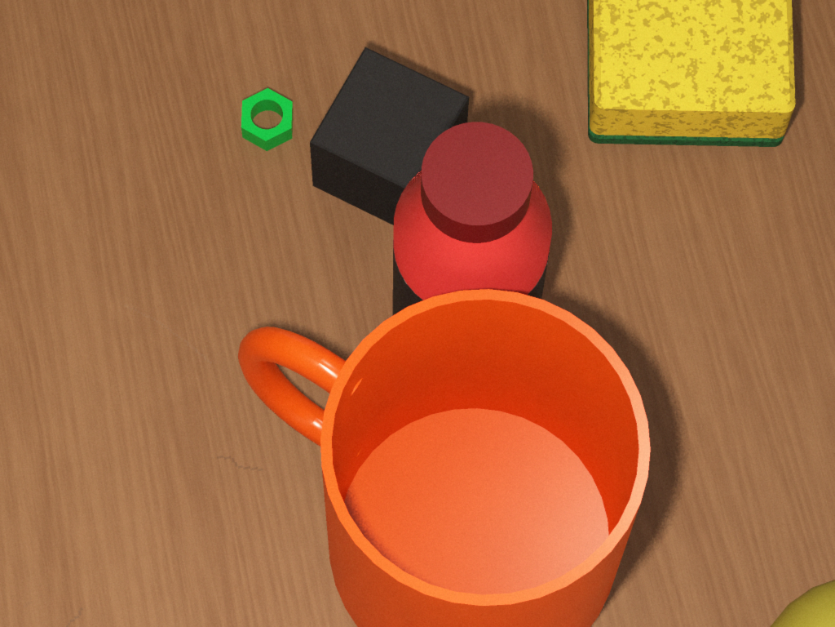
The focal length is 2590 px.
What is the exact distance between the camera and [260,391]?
2.488 ft

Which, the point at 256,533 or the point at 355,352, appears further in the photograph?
the point at 256,533

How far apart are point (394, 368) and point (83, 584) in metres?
0.124

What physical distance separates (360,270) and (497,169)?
0.436ft

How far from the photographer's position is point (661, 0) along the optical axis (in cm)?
81.6

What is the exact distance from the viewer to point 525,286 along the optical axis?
72.5cm

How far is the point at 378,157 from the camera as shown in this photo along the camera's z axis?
2.591 ft

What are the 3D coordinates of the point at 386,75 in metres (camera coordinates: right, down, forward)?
(-0.009, -0.073, 0.799)

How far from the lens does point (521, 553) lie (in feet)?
2.565

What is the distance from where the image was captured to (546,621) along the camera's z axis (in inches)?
27.98

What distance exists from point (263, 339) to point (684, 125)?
0.565 feet

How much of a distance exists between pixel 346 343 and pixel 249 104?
8.4cm

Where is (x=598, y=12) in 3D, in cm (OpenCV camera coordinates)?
(5.7, -9.5, 81.5)

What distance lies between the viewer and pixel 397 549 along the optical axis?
30.78 inches

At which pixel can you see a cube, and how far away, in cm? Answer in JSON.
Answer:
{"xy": [381, 132], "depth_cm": 79.3}

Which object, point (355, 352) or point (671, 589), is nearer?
point (355, 352)

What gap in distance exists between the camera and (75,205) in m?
0.823
